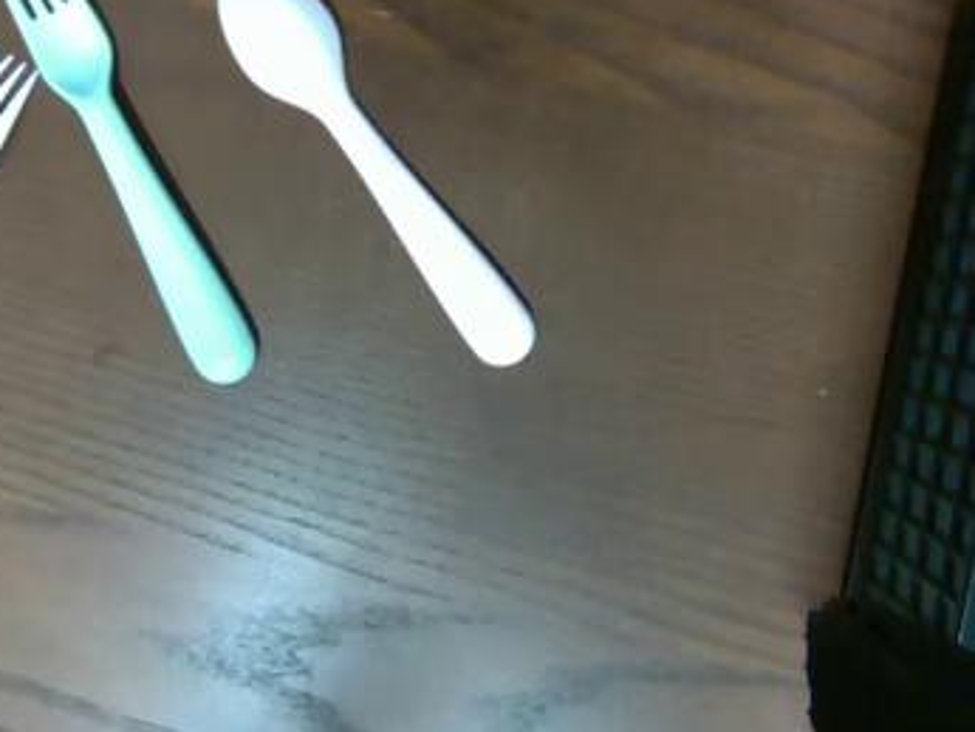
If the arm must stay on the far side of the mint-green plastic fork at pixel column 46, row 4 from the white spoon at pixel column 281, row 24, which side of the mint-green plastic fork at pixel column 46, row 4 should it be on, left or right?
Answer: left
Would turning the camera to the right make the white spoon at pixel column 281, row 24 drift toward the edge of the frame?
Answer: yes
